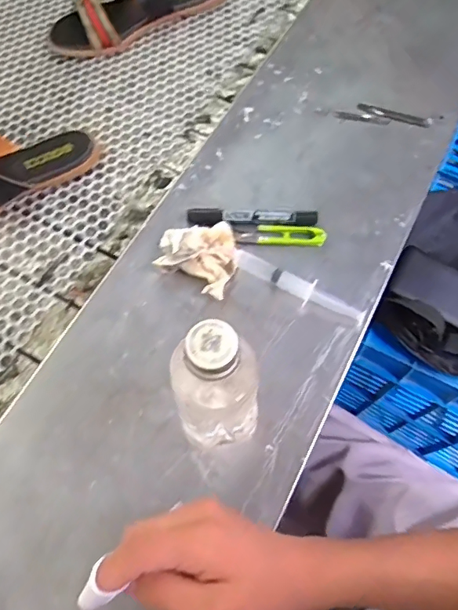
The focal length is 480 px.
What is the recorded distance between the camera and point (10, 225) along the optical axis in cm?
53.2

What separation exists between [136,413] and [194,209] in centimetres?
20.6

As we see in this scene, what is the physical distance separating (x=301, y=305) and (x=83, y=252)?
24.0 cm

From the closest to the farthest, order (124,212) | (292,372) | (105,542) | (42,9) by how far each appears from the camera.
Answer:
(105,542) → (292,372) → (124,212) → (42,9)

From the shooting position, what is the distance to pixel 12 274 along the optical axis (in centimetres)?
50.9

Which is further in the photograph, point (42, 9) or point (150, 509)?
point (42, 9)

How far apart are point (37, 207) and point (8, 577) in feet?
1.186

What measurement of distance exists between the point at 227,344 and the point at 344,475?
0.326 m

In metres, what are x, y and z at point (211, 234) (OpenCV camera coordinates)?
(-0.017, -0.070, 0.475)

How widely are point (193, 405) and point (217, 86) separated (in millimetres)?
471

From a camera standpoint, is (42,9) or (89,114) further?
(42,9)

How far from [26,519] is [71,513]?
34mm

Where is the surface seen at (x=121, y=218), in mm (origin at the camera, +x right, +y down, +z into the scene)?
(-119, -96, 535)

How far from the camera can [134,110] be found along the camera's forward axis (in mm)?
605

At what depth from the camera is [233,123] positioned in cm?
55.3

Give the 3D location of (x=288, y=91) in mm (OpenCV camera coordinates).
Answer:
(72, -260, 581)

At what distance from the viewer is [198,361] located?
261 mm

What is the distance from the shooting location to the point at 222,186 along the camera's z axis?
517 mm

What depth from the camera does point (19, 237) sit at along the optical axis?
0.527m

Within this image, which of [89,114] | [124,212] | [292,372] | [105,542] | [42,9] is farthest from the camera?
[42,9]

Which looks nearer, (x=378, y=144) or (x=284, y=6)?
(x=378, y=144)

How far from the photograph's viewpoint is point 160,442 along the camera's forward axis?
0.420m

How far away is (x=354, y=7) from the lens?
632 millimetres
